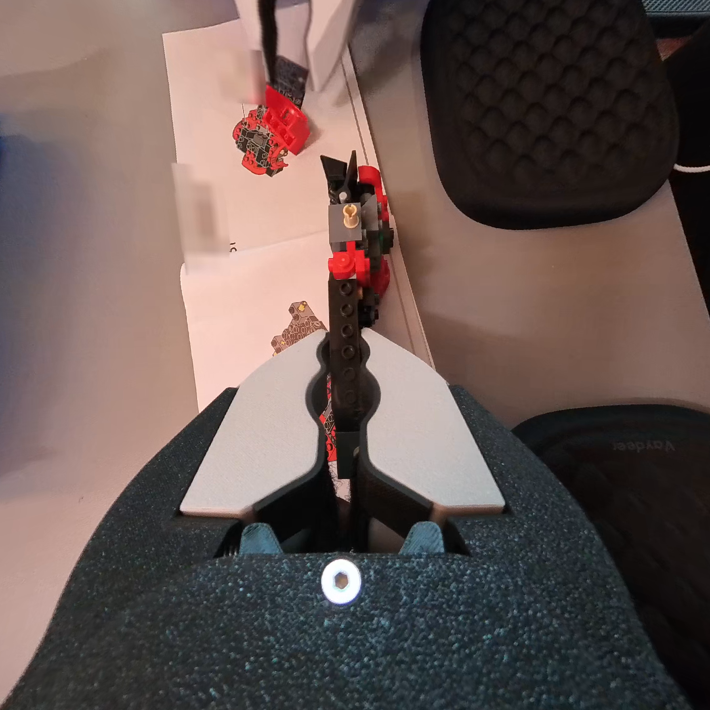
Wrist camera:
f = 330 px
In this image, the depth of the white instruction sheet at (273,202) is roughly 0.20 metres.
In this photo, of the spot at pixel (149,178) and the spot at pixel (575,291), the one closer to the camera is the spot at pixel (575,291).
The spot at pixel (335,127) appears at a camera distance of 0.21 metres.
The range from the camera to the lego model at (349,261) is 0.12 metres.
